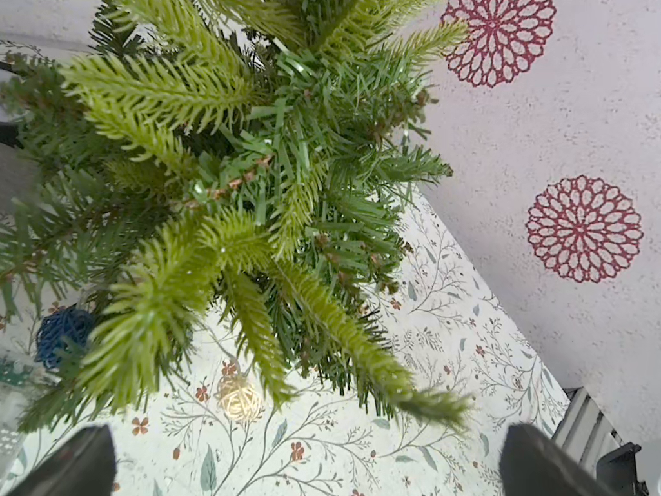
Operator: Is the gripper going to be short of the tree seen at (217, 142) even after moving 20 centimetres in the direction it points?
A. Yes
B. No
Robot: B.
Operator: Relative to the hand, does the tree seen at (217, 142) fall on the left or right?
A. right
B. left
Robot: B.
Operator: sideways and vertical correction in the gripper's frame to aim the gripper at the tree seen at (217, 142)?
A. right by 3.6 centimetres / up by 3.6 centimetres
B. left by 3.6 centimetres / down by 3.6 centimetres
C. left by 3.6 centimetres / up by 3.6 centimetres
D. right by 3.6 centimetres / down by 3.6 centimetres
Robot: C.
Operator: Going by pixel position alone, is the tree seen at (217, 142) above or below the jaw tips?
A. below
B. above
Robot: B.
